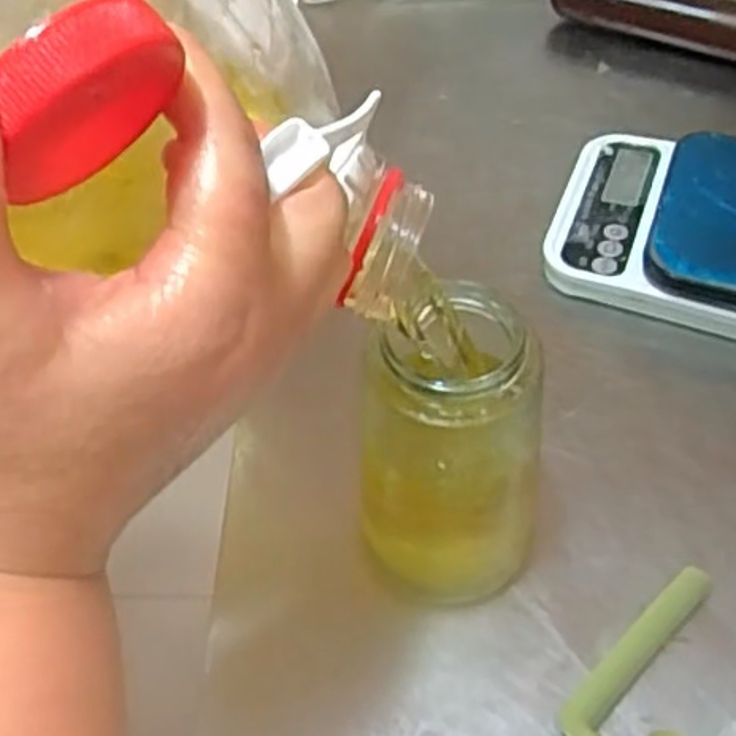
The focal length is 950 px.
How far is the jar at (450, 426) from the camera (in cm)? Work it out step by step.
Opposite edges: (458, 281), (444, 604)
Physical size ≈ 12.6 cm
Apparent size = √((458 − 444)² + (604 − 281)²) = 323 px
Distance from the camera = focal length × physical size / apparent size = 950 × 12.6 / 323 = 37.1 cm
